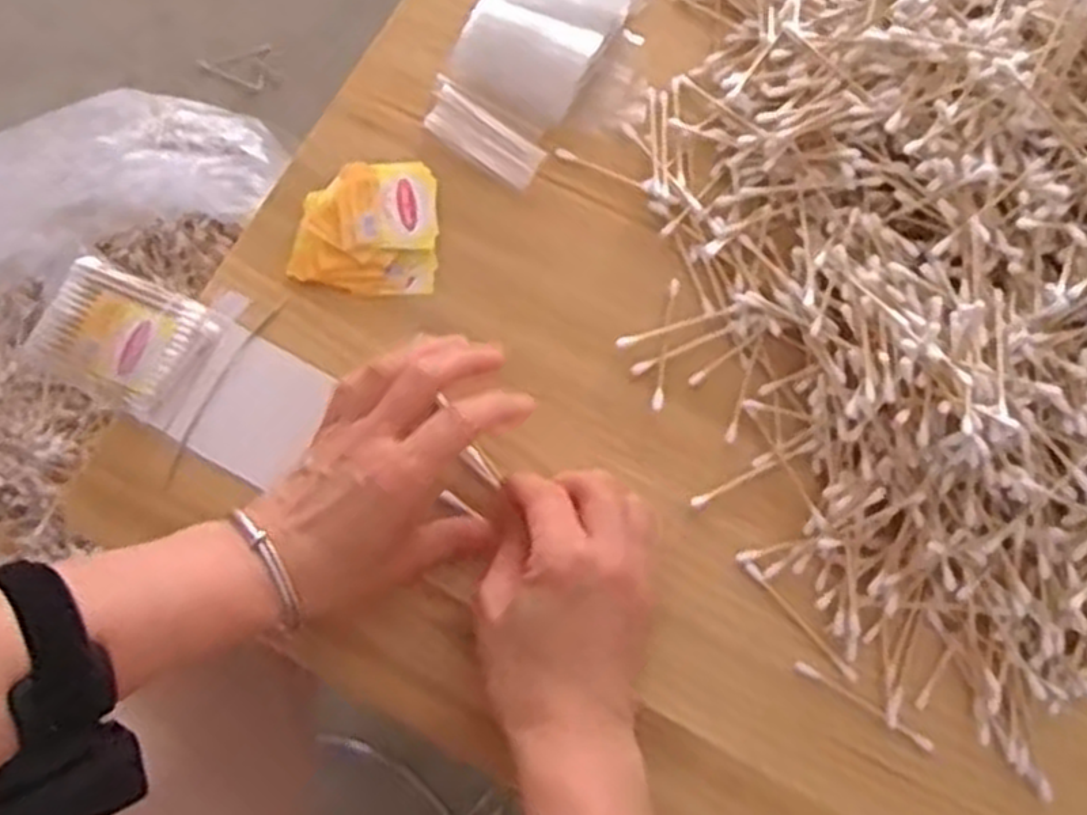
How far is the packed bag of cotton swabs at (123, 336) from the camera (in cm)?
49.8
